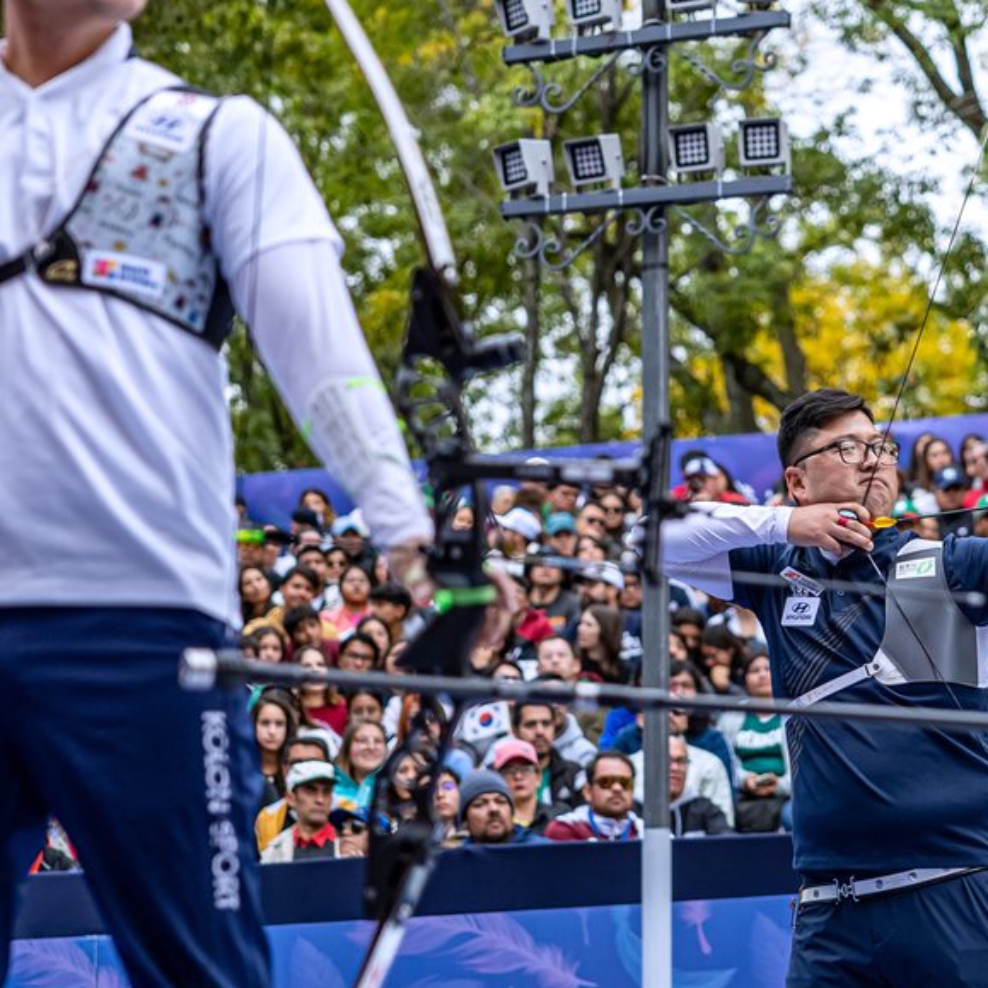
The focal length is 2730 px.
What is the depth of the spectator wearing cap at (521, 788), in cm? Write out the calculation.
Opposite edges: (494, 743), (541, 831)
True size ≈ 35.8 cm
Apparent size = √((541 − 494)² + (831 − 743)²) = 100 px
Depth = focal length × true size / apparent size = 2730 × 35.8 / 100 = 977.3 cm
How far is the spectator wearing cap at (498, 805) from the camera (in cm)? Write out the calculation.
Opposite edges: (458, 831), (530, 831)
True size ≈ 24.8 cm
Apparent size = 530 − 458 = 72 px
Depth = focal length × true size / apparent size = 2730 × 24.8 / 72 = 940.3 cm
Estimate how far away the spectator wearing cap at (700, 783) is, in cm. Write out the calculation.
Opposite edges: (679, 738), (689, 834)
True size ≈ 35.5 cm
Apparent size = √((689 − 679)² + (834 − 738)²) = 97 px
Depth = focal length × true size / apparent size = 2730 × 35.5 / 97 = 999.1 cm
